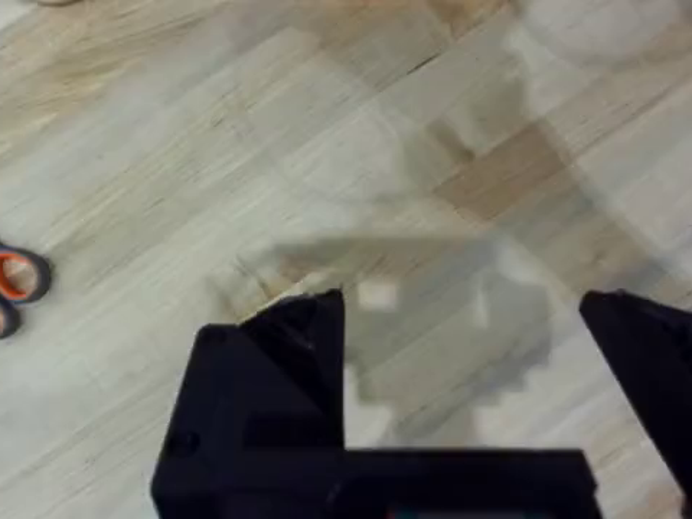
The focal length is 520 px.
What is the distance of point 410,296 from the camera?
421 mm

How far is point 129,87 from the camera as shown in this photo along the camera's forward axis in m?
0.441

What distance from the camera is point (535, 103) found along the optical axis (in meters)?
0.429

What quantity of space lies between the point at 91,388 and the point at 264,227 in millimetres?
191

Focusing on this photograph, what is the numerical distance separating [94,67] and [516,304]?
40.1 centimetres

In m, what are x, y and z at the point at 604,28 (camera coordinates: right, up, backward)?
(0.212, 0.189, -0.432)

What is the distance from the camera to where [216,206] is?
0.431m

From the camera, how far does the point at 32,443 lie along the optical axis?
16.61 inches

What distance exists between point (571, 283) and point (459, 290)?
8.9cm

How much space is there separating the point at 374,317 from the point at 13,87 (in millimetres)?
360

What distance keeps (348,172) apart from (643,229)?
0.788 feet

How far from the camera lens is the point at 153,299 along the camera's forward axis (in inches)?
16.82

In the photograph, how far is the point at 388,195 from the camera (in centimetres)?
42.7

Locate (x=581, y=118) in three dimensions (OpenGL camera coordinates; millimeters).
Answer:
(191, 114, -427)

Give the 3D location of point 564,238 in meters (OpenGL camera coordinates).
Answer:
(0.174, 0.017, -0.420)

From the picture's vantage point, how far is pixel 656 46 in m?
0.429

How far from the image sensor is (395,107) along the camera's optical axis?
1.418 ft

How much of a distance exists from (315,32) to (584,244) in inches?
11.01
